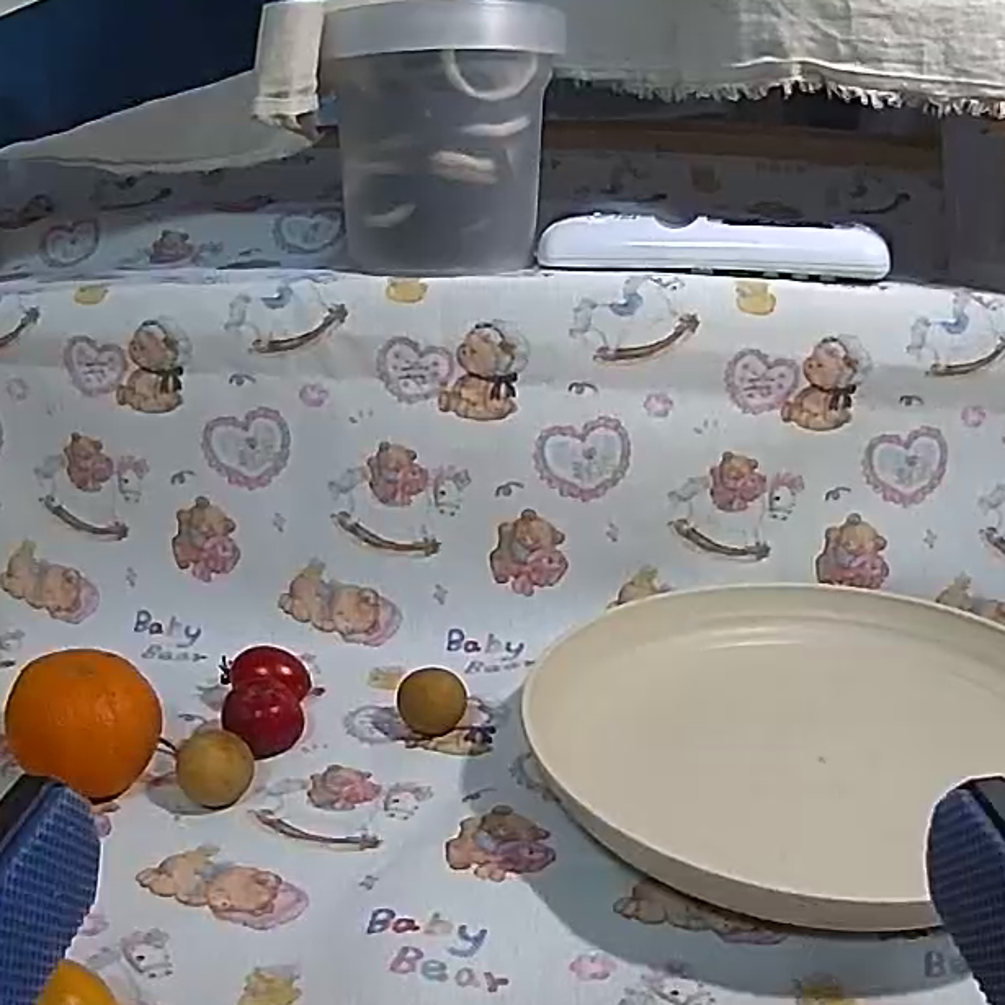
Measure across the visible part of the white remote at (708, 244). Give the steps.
Actual size ≈ 13.8 cm
Endpoints: (541, 237), (888, 252)
Size in pixels = √((888 − 541)² + (252 − 237)²) = 347 px
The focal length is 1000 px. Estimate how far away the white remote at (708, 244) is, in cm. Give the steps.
Depth = focal length × actual size ÷ size in pixels = 1000 × 13.8 ÷ 347 = 39.8 cm
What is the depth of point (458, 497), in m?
0.390
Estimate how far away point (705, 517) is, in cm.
39.2
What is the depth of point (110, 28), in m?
0.380
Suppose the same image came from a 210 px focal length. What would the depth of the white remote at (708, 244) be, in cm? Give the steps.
Depth = focal length × actual size ÷ size in pixels = 210 × 13.8 ÷ 347 = 8.4 cm
